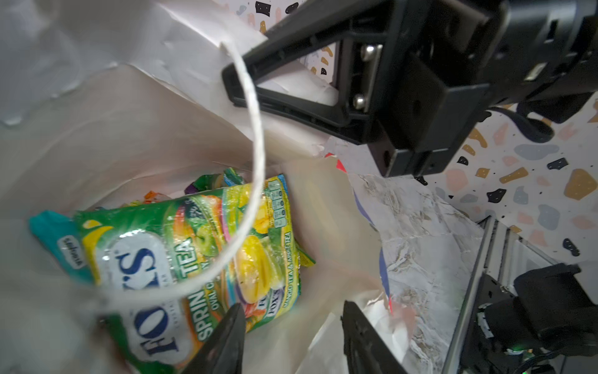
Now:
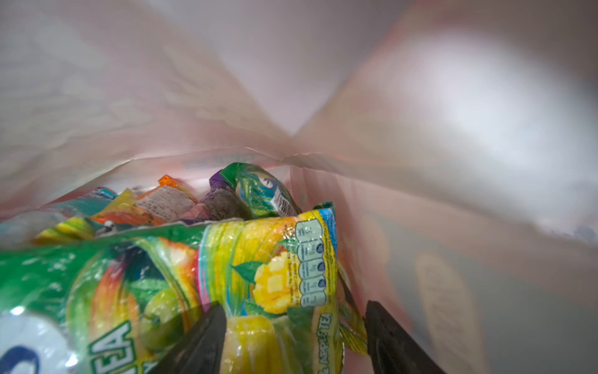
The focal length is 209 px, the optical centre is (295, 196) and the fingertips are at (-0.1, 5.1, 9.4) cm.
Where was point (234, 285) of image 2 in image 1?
[239, 219]
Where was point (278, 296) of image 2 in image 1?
[262, 221]
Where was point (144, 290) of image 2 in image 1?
[194, 223]
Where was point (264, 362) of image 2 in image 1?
[259, 261]
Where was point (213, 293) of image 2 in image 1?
[229, 224]
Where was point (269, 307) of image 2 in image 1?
[258, 228]
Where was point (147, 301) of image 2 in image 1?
[197, 229]
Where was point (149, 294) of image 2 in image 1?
[197, 225]
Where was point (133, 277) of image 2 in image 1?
[189, 215]
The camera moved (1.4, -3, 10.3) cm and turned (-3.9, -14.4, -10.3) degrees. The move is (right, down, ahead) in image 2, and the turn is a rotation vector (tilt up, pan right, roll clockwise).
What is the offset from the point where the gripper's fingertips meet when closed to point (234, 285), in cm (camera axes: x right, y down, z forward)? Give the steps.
Same point in image 1: (239, 219)
Lens distortion: small
Without the rotation = (239, 219) rotated by (3.9, 14.4, 10.3) degrees = (291, 199)
Shift in y = 199 - 285 = -86 px
Pixels from centre = 199 - 196 = 3 px
Depth = (focal length * move down - pixels from centre * move ahead) / shift = (209 * (-3) - 3 * 10.3) / (-86) = (-627 - 30.9) / (-86) = -657.9 / (-86) = 7.6 cm
Right of the camera ≈ -2.2 cm
Down from the camera ≈ 3.0 cm
Offset = (right, down, depth) - fingertips = (-2.2, 3.0, 7.6) - (-0.1, 5.1, 9.4) = (-2.1, -2.1, -1.8) cm
Would closing now pinch that exact spot? no
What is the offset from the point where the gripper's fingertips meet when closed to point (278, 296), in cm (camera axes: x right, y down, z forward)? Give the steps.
Same point in image 1: (262, 221)
Lens distortion: small
Without the rotation = (262, 221) rotated by (3.9, 14.4, 10.3) degrees = (312, 205)
Shift in y = 205 - 296 = -91 px
Pixels from centre = 205 - 196 = 9 px
Depth = (focal length * move down - pixels from centre * move ahead) / shift = (209 * (-3) - 9 * 10.3) / (-91) = (-627 - 92.7) / (-91) = -719.7 / (-91) = 7.9 cm
Right of the camera ≈ -0.6 cm
Down from the camera ≈ 3.5 cm
Offset = (right, down, depth) - fingertips = (-0.6, 3.5, 7.9) - (-0.1, 5.1, 9.4) = (-0.5, -1.6, -1.5) cm
Would closing now pinch that exact spot? no
